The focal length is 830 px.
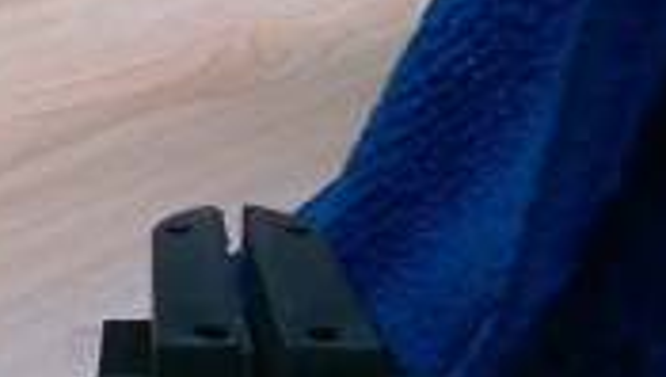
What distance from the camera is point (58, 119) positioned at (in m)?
0.196

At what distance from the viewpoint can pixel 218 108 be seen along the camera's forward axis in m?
0.214

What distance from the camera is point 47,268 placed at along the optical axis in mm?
165

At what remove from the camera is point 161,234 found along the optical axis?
0.337ft

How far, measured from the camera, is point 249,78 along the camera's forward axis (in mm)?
226

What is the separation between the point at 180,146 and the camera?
201 millimetres

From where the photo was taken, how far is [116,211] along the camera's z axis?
0.595 feet

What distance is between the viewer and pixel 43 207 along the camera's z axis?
0.176 metres

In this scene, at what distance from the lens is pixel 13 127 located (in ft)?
0.625

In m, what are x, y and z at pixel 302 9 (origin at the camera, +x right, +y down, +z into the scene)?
(-0.010, -0.053, 0.255)

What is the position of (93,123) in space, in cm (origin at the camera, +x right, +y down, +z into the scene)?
(-5.9, -1.6, 19.8)

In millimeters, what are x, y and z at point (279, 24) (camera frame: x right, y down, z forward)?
(-16, -48, 246)
